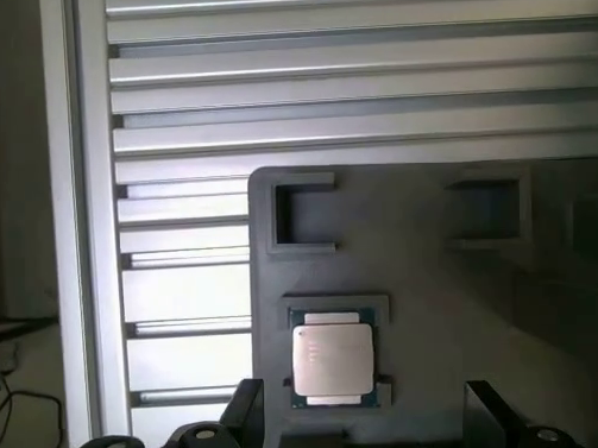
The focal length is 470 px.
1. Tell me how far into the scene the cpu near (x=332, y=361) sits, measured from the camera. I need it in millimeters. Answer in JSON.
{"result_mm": 237}
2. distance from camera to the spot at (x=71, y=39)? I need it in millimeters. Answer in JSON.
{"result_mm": 279}
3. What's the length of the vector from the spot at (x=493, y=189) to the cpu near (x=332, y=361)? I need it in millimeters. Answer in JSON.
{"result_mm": 125}
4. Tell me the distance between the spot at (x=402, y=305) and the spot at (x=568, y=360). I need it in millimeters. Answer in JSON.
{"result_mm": 98}
